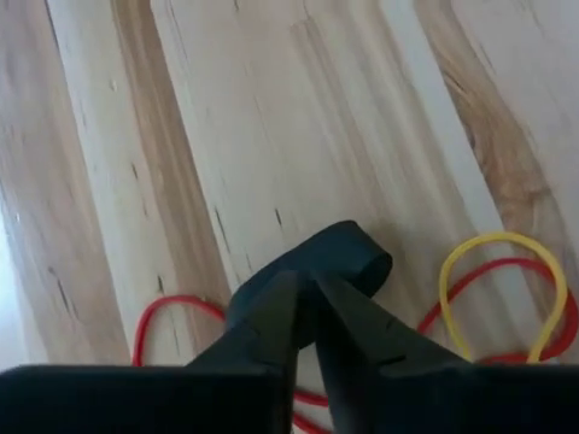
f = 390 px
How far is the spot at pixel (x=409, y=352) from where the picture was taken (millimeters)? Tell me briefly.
About 62 mm.
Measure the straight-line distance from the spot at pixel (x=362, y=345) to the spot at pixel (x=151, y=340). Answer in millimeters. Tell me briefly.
It's about 97 mm.
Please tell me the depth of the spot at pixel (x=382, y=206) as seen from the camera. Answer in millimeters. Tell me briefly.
The camera is 125 mm from the spot at pixel (x=382, y=206).
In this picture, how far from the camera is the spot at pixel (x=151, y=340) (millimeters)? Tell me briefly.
Roughly 137 mm.
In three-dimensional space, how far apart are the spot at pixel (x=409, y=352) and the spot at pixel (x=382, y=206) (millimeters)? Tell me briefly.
Around 68 mm, point to point.
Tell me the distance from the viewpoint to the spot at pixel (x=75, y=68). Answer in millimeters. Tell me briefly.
About 155 mm.
